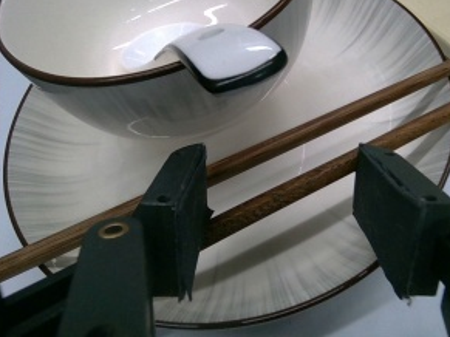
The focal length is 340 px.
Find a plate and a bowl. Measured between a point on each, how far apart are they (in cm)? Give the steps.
Plate: at (78, 170), depth ~ 15.4 cm
Bowl: at (88, 19), depth ~ 14.6 cm
Offset in the image plane ~ 6.7 cm
Depth offset = 15.4 - 14.6 = 0.8 cm
Distance = sqrt(offset in the image plane**2 + depth offset**2) = sqrt(6.7**2 + 0.8**2) = 6.7 cm
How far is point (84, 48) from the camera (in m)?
0.144
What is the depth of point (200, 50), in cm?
7.0
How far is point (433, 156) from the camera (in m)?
0.114
